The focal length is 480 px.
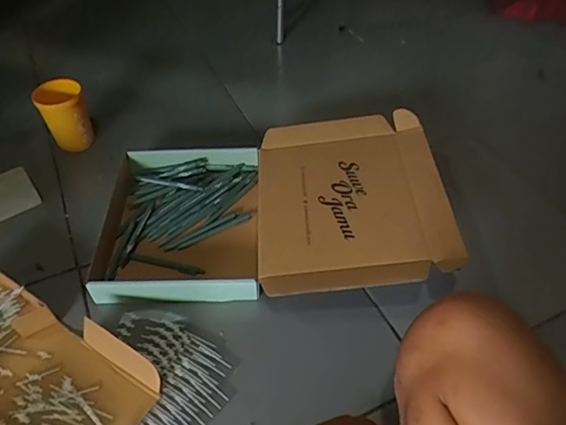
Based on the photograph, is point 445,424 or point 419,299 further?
point 419,299

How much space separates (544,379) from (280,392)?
1.271ft

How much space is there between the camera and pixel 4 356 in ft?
2.237

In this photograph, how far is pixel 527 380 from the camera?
0.412 m

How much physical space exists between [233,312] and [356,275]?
19.6 centimetres

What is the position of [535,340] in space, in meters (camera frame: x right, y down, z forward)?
(0.230, 0.117, 0.442)

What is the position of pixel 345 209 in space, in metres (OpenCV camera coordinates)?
(0.099, -0.005, 0.771)

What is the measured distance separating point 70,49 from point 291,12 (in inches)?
23.46

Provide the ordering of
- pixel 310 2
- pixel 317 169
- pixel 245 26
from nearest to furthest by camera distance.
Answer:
pixel 317 169 → pixel 310 2 → pixel 245 26

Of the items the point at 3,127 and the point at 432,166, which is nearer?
the point at 432,166

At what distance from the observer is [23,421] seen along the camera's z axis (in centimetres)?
62.0

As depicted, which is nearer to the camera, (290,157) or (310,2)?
(290,157)

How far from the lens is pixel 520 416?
40.3 cm

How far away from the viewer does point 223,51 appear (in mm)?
1520

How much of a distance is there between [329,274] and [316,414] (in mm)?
200

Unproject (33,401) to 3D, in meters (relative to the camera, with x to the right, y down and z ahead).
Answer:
(-0.328, 0.248, 0.638)

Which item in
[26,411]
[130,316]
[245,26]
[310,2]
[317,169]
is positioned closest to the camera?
[26,411]

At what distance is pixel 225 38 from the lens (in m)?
1.495

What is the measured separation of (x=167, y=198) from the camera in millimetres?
861

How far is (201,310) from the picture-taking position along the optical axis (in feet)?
2.400

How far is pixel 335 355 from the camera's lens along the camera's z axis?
704 mm

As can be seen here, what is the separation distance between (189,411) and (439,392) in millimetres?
344

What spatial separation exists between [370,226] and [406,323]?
15.1cm
